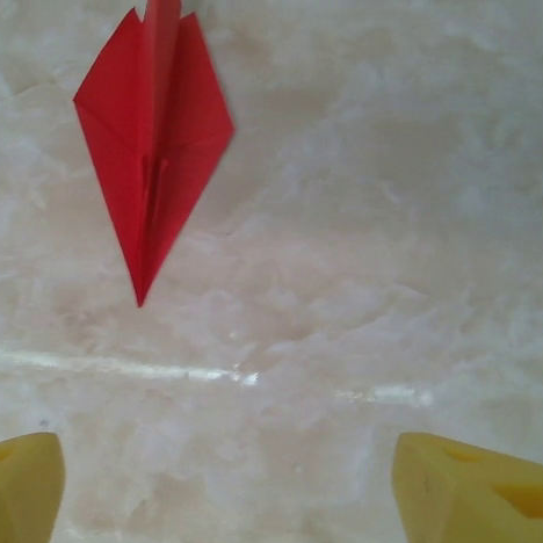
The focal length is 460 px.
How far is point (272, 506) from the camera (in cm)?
26.1
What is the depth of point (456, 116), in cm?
28.9
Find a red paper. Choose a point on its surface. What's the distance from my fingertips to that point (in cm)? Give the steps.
Where the fingertips would meet: pixel (229, 454), depth ≈ 9.3 cm
Red paper: pixel (152, 111), depth ≈ 28.1 cm
Forward = object depth - fingertip depth = 28.1 - 9.3 = 18.8 cm
Right of the fingertips ≈ -4.6 cm
Down from the fingertips ≈ -14.0 cm
Total distance = √(forward² + right² + down²) = √(18.8² + (-4.6)² + (-14.0)²) = 23.9 cm
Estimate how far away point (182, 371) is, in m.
0.277
